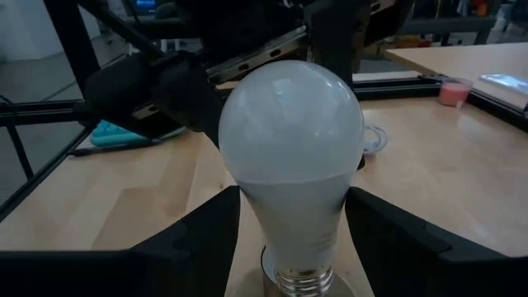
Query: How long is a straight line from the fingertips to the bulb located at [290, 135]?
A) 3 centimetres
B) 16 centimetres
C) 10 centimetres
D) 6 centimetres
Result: A)
